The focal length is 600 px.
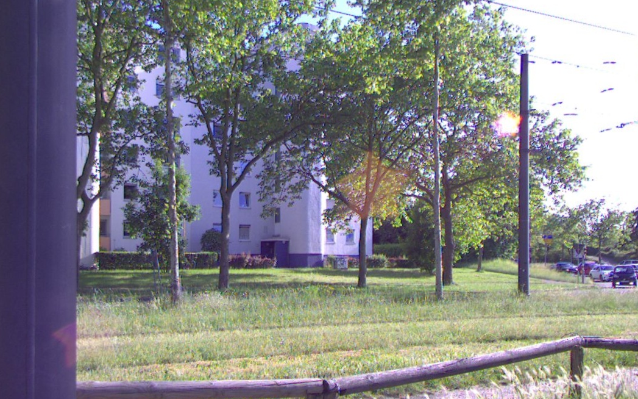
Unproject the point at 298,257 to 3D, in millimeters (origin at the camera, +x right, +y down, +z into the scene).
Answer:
(-1824, 4821, 51456)

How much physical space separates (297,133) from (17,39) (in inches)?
1160

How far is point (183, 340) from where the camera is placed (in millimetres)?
8640

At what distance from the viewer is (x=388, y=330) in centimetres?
1017

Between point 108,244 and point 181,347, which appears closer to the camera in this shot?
point 181,347

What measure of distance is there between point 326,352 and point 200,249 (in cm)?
3692

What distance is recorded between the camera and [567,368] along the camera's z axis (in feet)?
25.1

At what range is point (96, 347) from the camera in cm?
772

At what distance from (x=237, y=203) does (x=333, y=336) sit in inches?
1716

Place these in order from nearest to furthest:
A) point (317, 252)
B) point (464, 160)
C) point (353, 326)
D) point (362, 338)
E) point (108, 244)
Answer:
point (362, 338) < point (353, 326) < point (464, 160) < point (108, 244) < point (317, 252)

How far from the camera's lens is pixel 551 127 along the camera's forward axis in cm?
3376

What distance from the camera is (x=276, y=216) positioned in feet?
176

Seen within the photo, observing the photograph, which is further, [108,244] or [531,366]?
[108,244]

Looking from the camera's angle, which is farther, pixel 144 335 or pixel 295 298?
pixel 295 298

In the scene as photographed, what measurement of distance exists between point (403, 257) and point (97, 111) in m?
41.1

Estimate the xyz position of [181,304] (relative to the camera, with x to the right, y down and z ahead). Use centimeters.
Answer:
(-278, 205, 1182)

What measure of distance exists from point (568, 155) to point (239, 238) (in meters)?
28.4

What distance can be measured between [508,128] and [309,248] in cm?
2467

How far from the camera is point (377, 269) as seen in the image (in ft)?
149

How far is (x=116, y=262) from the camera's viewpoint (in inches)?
1564

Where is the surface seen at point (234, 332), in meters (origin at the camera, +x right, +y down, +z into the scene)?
(-1.30, 1.97, 9.06)

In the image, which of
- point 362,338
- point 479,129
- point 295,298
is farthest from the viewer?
point 479,129

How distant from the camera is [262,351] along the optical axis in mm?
8479
